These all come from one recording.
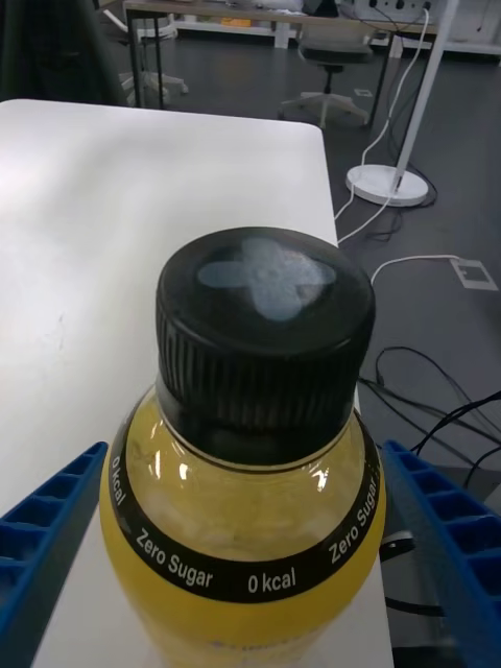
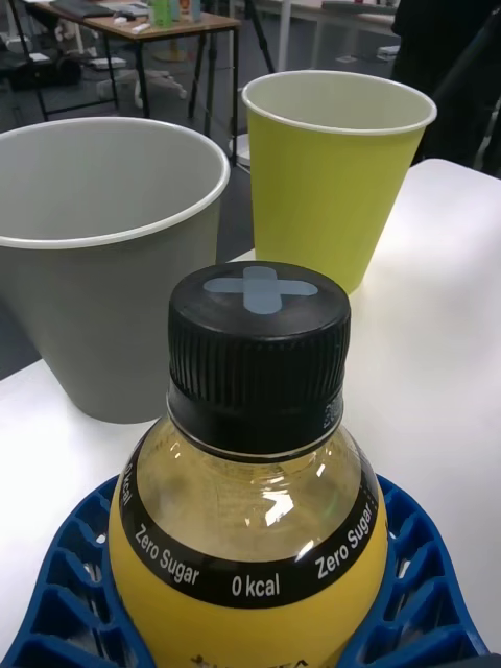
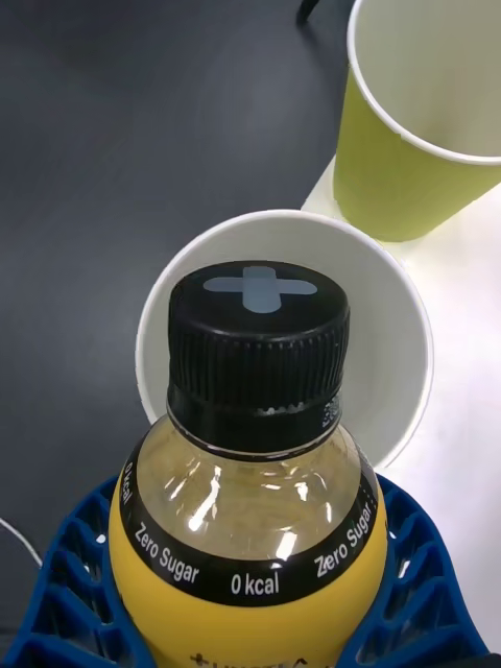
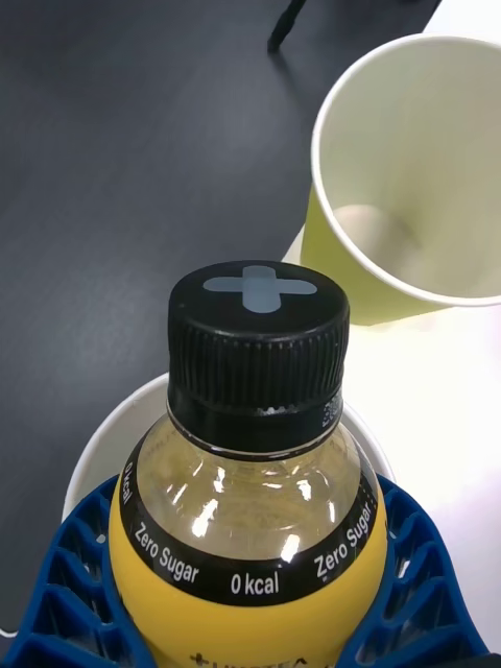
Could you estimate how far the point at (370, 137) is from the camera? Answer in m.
Around 0.372 meters.
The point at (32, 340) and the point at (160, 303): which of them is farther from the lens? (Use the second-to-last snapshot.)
It's the point at (32, 340).
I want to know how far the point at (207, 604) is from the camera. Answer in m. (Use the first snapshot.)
Somewhere near 0.101 meters.
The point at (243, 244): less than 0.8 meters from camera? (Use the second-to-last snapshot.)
Yes
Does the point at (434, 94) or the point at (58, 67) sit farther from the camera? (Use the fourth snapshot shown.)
The more distant is the point at (58, 67).
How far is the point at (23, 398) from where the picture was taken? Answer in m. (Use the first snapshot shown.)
Roughly 0.288 meters from the viewpoint.
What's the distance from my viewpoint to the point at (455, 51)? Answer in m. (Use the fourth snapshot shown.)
Estimated at 0.313 meters.
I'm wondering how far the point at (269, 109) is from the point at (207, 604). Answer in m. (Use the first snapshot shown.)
roughly 3.788 meters
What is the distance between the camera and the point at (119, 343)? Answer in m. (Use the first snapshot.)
The depth is 0.331 meters.
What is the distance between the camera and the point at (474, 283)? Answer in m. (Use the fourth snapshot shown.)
Around 0.360 meters.
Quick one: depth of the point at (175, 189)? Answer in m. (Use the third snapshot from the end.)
The depth is 0.392 meters.
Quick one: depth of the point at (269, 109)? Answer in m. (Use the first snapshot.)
Somewhere near 3.353 meters.
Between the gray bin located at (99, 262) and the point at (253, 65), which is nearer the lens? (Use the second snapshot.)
The gray bin located at (99, 262) is nearer.
